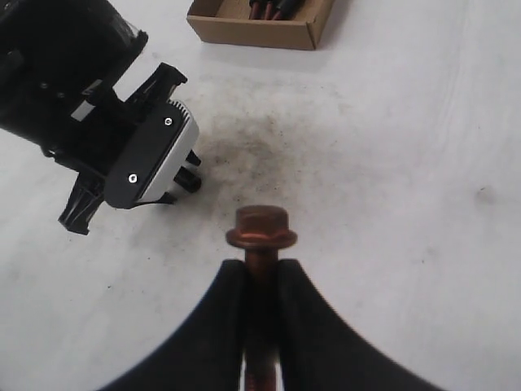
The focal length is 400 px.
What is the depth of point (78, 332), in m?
0.384
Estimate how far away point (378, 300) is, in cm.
31.5
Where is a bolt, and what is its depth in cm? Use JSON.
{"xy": [261, 232], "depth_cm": 10.5}
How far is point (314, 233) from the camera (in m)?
0.353
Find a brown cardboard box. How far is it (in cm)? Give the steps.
Position in the image: (220, 20)
Edges: (190, 24), (325, 24)
Apparent span = 325 − 190 = 135 px
Actual span ≈ 15.6 cm
Distance = focal length × actual span ÷ apparent span = 400 × 15.6 ÷ 135 = 46.2 cm
